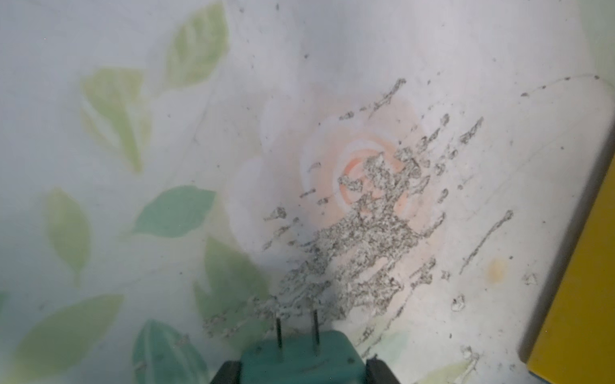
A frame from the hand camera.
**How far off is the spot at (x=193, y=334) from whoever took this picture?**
0.095 meters

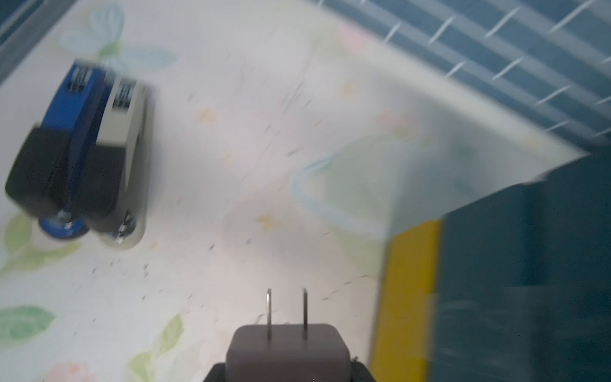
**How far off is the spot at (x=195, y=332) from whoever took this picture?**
0.218 meters

